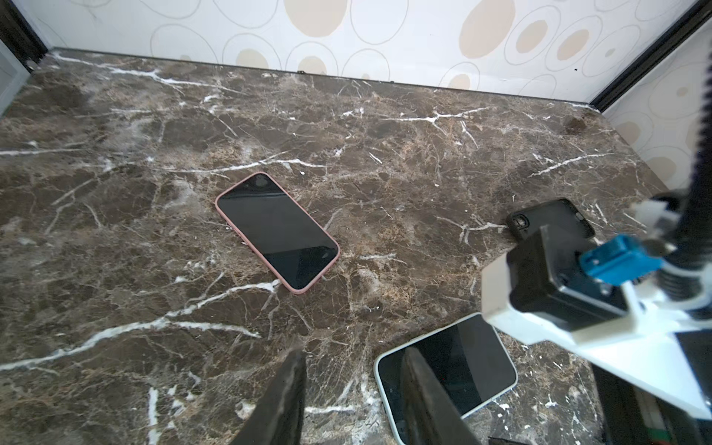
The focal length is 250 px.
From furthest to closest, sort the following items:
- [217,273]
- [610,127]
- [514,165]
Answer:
[610,127] → [514,165] → [217,273]

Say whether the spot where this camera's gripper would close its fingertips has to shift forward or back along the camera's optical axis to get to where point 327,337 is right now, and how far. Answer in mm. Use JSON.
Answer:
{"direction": "forward", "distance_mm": 164}

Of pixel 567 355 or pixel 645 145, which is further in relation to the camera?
pixel 645 145

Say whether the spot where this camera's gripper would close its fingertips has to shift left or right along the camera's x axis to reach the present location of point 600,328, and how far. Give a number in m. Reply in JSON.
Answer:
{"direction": "right", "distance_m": 0.099}

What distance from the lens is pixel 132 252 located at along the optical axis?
260 mm

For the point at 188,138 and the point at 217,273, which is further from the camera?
the point at 188,138

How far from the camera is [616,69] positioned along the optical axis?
0.608 metres

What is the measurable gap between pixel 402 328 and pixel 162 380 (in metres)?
0.230

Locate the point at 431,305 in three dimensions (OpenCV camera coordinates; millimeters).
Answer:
(93, 93, 296)

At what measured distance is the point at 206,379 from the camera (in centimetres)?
22.2

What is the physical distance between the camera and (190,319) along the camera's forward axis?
24.1 centimetres

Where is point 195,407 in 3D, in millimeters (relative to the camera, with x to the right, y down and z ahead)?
(-134, 148, 212)

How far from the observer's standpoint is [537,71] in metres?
0.581

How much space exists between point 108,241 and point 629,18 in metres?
0.952

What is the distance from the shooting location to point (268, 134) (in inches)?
14.73

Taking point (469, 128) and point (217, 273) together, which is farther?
point (469, 128)

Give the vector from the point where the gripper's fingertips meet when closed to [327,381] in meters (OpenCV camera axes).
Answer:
(-0.024, 0.092, 0.145)

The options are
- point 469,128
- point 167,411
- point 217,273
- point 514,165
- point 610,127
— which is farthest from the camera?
point 610,127

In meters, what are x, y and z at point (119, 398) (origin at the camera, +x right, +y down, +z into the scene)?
(-0.192, 0.136, 0.205)

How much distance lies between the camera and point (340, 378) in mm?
242

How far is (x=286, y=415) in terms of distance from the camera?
0.227ft

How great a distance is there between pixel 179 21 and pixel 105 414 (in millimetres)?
498

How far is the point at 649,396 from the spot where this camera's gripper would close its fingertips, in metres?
0.138

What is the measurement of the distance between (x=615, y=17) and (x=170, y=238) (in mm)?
870

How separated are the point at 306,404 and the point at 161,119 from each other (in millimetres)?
388

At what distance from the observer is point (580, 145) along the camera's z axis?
1.735 ft

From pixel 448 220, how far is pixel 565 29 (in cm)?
49.8
